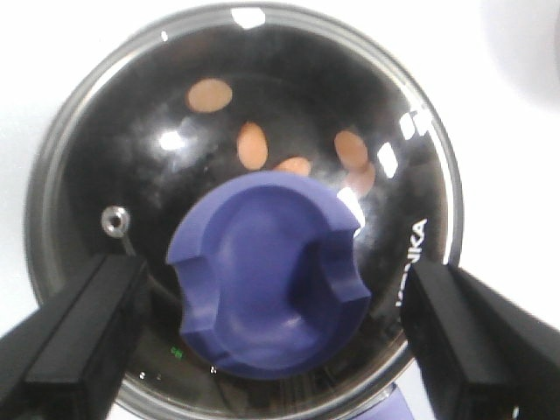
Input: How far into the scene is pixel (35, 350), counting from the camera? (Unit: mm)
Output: roughly 74 mm
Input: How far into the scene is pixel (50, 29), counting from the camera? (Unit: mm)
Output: roughly 228 mm
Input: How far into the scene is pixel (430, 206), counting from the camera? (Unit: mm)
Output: roughly 194 mm
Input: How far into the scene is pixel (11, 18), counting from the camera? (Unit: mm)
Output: roughly 224 mm
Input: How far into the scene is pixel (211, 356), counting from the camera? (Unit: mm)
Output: roughly 117 mm
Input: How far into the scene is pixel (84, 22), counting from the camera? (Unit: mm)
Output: roughly 230 mm
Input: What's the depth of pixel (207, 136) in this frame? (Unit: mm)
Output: roughly 236 mm
